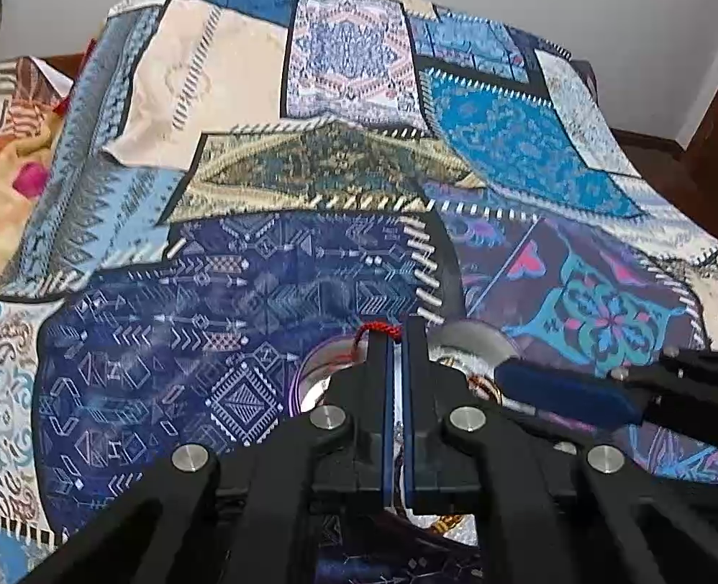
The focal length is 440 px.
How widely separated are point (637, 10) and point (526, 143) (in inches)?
55.13

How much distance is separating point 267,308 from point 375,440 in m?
0.134

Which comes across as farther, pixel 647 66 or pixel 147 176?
pixel 647 66

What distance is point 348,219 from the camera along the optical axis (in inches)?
9.55

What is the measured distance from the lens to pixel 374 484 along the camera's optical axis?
0.247 ft

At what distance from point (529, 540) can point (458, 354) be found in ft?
0.442

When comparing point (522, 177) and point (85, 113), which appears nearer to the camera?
point (85, 113)

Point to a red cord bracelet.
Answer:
(393, 333)

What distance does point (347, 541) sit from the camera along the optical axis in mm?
156

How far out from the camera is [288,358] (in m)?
0.194

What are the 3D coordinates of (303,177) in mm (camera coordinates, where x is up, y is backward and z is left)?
(76, -289, 38)

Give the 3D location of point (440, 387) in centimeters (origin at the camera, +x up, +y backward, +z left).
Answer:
(-2.1, -9.2, -1.7)

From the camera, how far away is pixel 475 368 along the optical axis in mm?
185

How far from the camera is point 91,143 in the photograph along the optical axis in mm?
332

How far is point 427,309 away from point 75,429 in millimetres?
180

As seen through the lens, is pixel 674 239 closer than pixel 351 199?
No

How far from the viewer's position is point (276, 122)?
15.79 inches

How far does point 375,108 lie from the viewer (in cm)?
46.1
